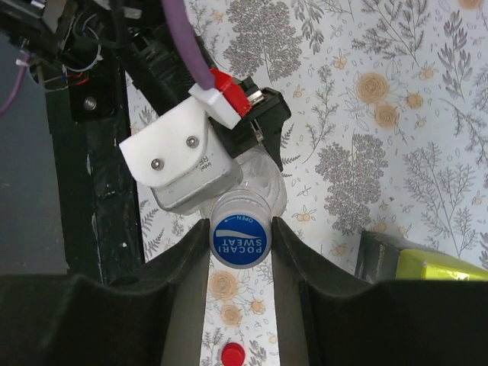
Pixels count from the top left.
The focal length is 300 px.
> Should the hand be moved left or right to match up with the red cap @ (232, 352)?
Left
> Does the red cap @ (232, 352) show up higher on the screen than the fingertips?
No
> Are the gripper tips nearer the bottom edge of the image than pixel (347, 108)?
Yes
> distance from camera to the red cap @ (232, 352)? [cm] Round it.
~40 centimeters
